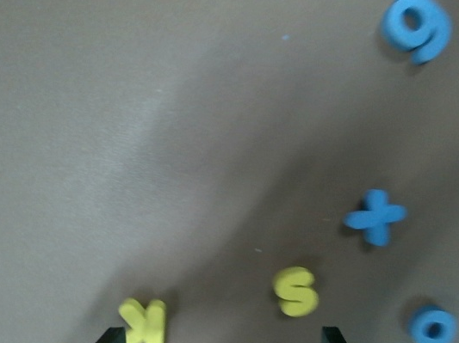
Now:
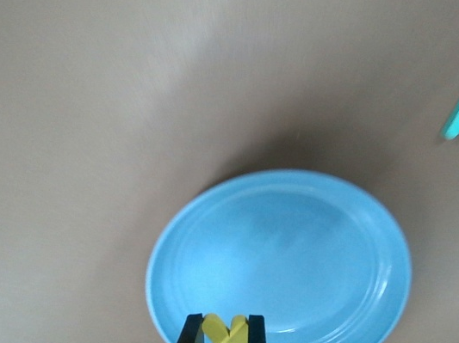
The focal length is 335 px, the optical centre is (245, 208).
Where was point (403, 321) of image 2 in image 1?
out of view
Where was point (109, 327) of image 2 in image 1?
out of view
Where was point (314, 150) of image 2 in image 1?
out of view
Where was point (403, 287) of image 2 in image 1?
out of view
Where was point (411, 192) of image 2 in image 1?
out of view
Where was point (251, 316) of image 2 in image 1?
on the gripper
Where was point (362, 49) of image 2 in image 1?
out of view
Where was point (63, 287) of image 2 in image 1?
out of view
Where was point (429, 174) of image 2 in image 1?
out of view
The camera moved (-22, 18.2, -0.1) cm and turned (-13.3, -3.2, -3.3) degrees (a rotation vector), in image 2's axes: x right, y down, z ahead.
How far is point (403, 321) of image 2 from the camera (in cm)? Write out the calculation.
Match in image 1: out of view, so can't triangulate
Estimated depth ≈ 29.7 cm
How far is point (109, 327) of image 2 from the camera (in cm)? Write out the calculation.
Match in image 1: out of view, so can't triangulate
Estimated depth ≈ 29.0 cm
